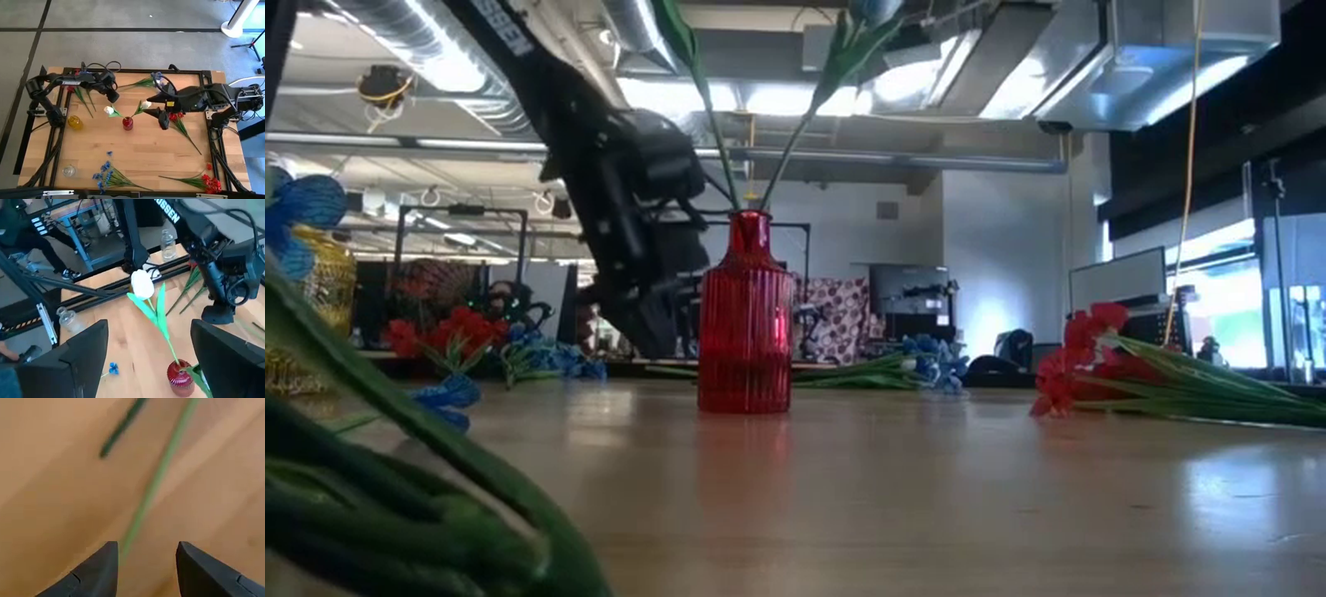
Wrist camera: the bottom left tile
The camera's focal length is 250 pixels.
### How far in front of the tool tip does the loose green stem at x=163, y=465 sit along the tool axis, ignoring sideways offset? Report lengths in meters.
0.047 m

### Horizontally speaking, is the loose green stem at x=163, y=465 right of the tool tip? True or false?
True

